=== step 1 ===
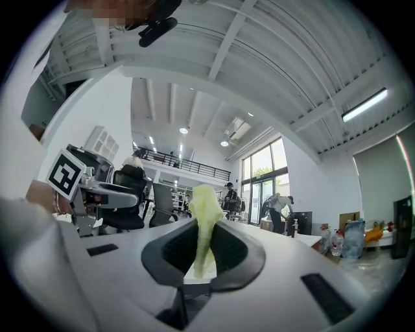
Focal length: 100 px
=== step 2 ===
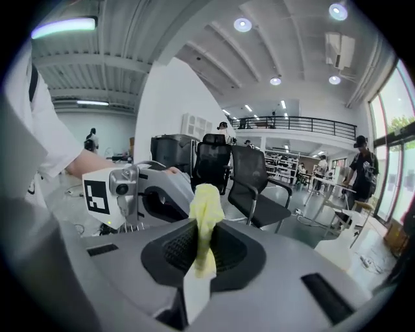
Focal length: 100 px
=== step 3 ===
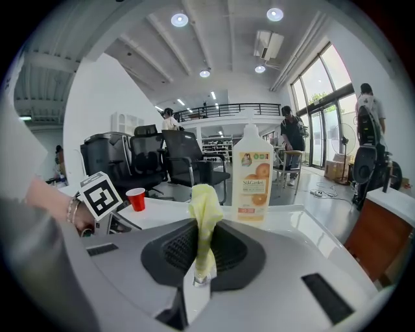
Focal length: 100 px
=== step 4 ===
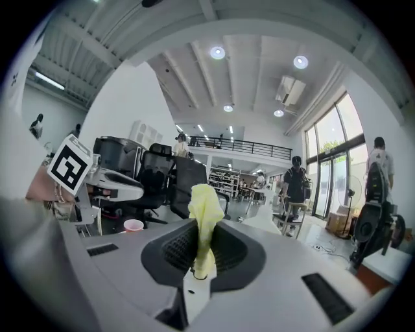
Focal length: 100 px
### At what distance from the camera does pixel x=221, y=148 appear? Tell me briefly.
About 6.30m from the camera.

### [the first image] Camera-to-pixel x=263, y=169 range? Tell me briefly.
I'd say 5.01m.

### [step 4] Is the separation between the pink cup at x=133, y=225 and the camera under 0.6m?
Yes.

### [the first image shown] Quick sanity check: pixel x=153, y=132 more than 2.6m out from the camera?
Yes.

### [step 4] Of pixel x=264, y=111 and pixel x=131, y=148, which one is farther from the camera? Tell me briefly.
The farther one is pixel x=264, y=111.

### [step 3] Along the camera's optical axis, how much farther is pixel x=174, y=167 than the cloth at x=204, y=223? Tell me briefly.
Around 0.90m, I think.

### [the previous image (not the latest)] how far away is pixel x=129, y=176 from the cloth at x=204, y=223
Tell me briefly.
Around 1.46m.

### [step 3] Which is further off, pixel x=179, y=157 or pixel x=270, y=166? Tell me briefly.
The more distant is pixel x=179, y=157.

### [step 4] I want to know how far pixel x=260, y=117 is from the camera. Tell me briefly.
Depth: 5.44m.

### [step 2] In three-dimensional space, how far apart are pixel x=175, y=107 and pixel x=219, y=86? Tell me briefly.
~5.37m

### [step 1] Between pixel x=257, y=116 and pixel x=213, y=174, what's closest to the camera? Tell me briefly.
Pixel x=257, y=116, it seems.

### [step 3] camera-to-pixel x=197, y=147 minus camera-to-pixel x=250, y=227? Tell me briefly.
by 1.19m

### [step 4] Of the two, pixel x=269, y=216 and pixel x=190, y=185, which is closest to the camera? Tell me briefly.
I'd say pixel x=269, y=216.

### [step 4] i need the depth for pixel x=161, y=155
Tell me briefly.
Approximately 1.37m.

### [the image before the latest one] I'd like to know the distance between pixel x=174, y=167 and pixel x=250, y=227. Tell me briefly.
I get 1.00m.

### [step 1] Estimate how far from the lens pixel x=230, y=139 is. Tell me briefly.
6.50m or so.

